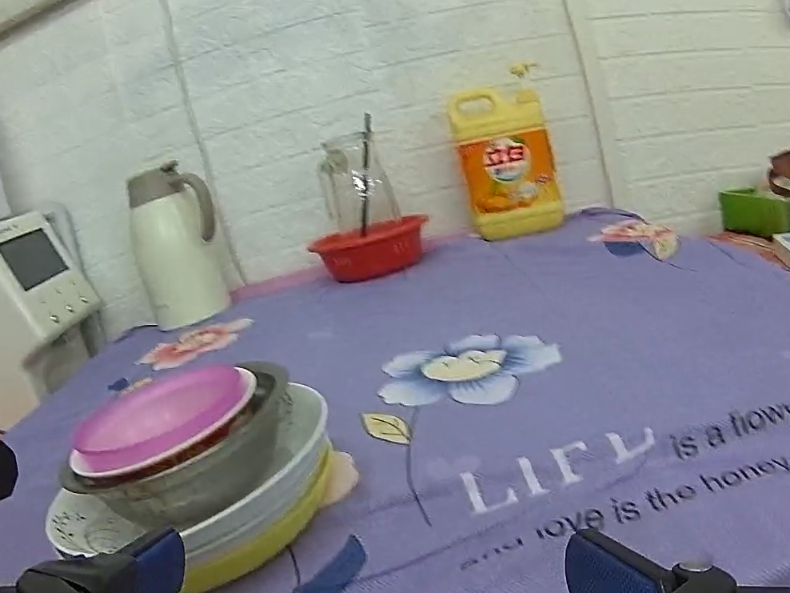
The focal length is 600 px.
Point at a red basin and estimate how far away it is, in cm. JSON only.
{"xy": [370, 248], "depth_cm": 80.4}
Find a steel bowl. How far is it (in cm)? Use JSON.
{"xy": [210, 476], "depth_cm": 27.1}
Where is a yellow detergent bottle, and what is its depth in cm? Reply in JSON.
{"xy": [506, 164], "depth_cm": 82.9}
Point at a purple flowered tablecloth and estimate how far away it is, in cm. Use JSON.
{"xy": [578, 312], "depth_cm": 49.3}
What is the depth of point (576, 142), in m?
0.916
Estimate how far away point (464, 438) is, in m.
0.349
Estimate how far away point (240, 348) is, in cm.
67.4
